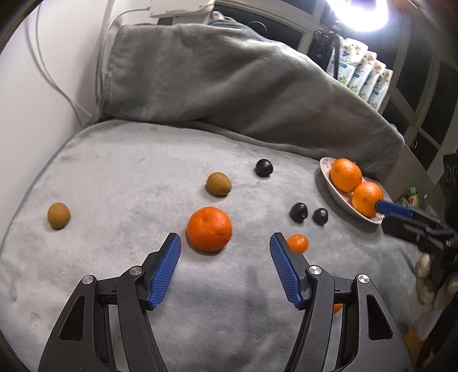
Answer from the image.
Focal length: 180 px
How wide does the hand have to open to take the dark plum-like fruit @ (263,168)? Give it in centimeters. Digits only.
2.9
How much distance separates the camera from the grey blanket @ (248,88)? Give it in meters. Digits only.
0.264
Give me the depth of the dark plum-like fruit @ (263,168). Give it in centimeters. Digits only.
25.5
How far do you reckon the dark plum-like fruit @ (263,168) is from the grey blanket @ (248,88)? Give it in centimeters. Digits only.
14.4
